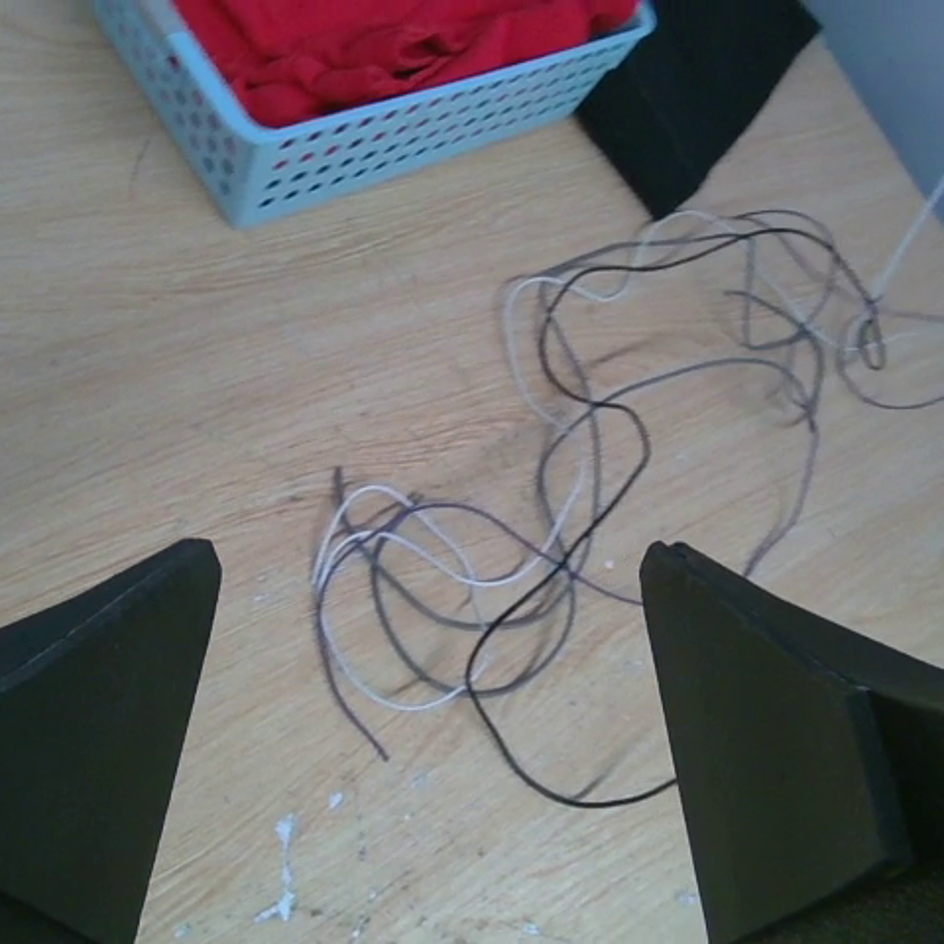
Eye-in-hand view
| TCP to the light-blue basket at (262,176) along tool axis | 26.1 centimeters. |
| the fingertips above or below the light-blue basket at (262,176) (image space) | Below. |
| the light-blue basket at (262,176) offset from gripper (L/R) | Left by 7.1 centimeters. |
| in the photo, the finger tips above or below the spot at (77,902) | Above. |
